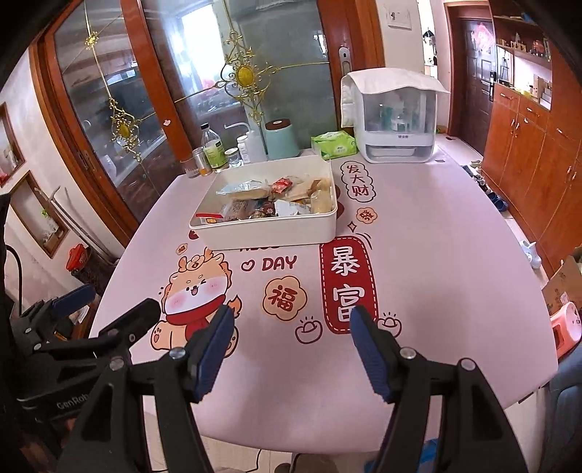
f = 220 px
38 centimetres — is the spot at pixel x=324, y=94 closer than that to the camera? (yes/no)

no

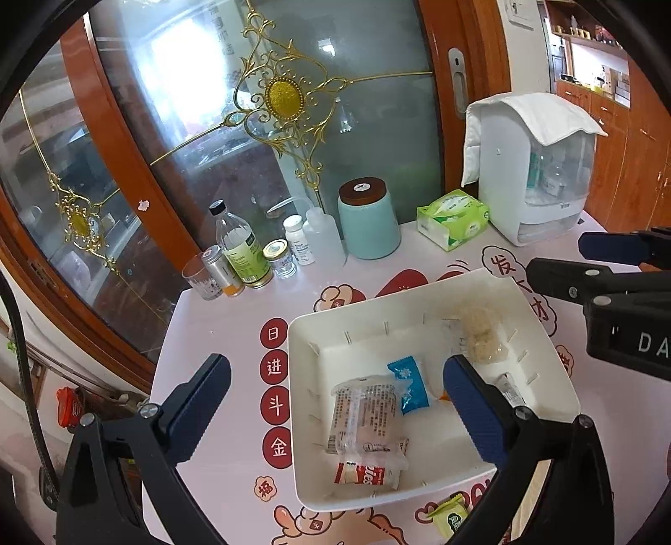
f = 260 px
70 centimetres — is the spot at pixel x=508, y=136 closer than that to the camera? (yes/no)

yes

